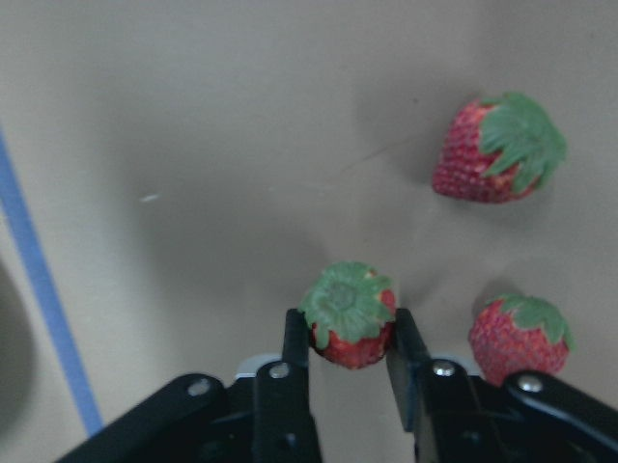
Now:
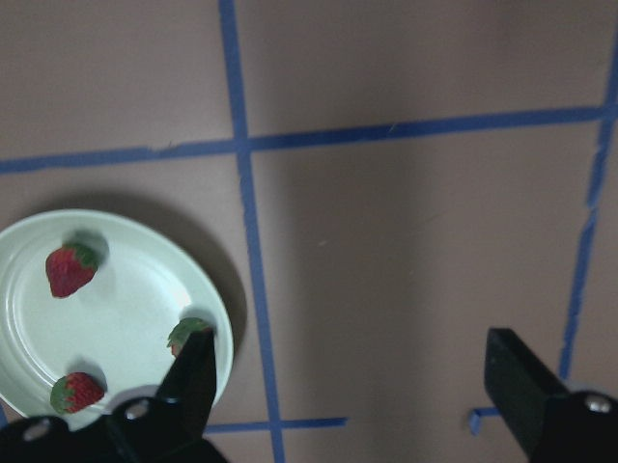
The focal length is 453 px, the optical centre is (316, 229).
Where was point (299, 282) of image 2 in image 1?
[119, 263]
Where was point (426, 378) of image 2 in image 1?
[363, 434]
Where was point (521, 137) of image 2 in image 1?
out of view
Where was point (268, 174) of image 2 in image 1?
[19, 35]
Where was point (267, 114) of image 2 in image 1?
out of view
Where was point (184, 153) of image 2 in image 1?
out of view
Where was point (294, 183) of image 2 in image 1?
[75, 58]
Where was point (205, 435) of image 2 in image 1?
on the gripper
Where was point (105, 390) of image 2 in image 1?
out of view
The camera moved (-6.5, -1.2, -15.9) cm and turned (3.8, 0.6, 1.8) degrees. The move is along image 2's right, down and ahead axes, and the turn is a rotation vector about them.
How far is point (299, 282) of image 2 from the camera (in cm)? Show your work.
In image 1: (119, 263)
Lens distortion: small
With the camera's turn undone = (119, 263) rotated by (-3.8, -0.6, -1.8) degrees = (113, 300)
Parallax in x = 113 − 299 = -186 px
Pixels from centre = 113 − 316 = -203 px
Depth = (focal length × move right − pixels from centre × move ahead) / parallax = (453 × (-6.5) − (-203) × (-15.9)) / (-186) = (-2944.5 − 3227.7) / (-186) = -6172.2 / (-186) = 33.2 cm
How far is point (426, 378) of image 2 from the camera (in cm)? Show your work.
In image 1: (363, 434)
Lens distortion: small
With the camera's turn undone = (363, 434) rotated by (-3.8, -0.6, -1.8) degrees = (367, 470)
Parallax in y = 470 − 378 = 92 px
Pixels from centre = 470 − 229 = 241 px
Depth = (focal length × move down − pixels from centre × move ahead) / parallax = (453 × (-1.2) − 241 × (-15.9)) / 92 = (-543.6 − (-3831.9)) / 92 = 3288.3 / 92 = 35.7 cm
